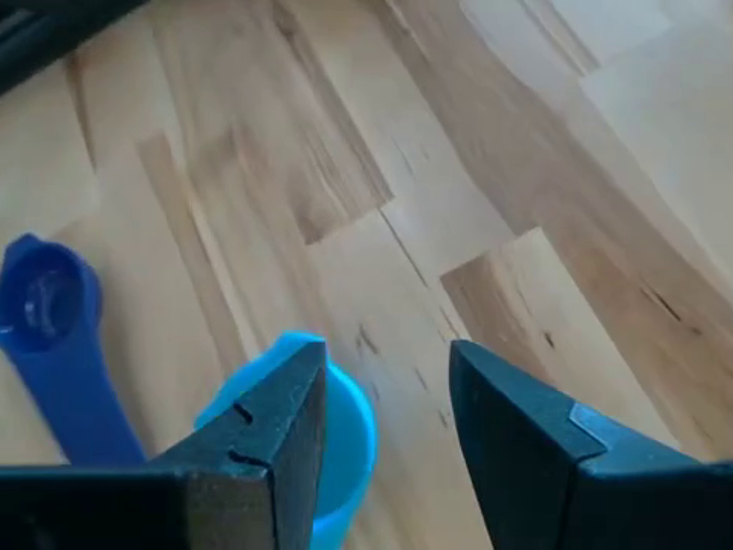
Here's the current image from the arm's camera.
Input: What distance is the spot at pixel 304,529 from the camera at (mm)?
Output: Roughly 78 millimetres
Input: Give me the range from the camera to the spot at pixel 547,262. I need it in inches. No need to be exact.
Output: Roughly 8 inches
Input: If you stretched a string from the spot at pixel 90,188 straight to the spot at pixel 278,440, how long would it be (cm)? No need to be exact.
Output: Roughly 24 centimetres
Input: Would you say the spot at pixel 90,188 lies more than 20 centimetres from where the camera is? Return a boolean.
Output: True
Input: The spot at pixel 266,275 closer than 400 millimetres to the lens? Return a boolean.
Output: True
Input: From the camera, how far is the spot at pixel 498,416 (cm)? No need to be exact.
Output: Roughly 8 centimetres
